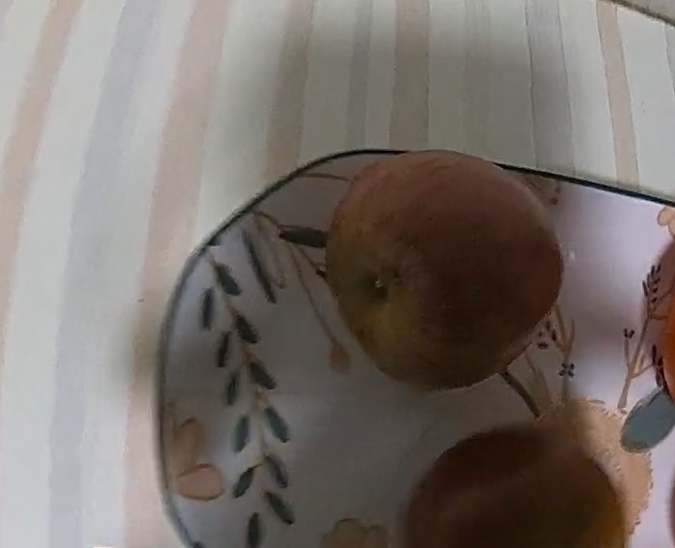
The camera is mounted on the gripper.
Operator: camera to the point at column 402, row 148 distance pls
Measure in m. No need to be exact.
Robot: Its depth is about 0.22m.
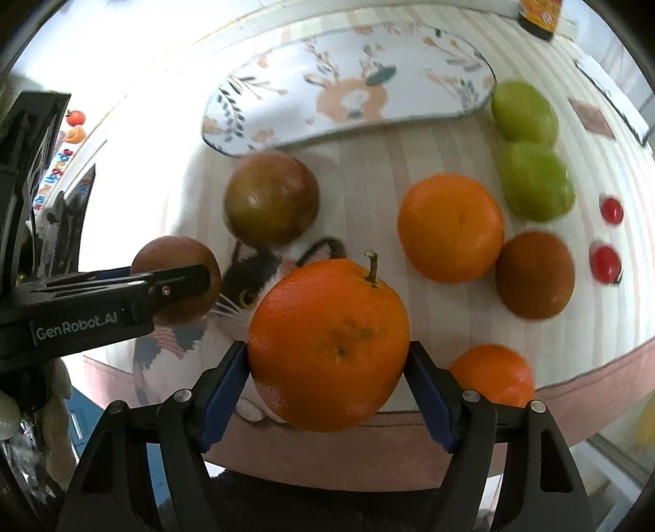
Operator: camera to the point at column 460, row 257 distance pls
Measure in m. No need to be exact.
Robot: Its depth is about 0.11m.
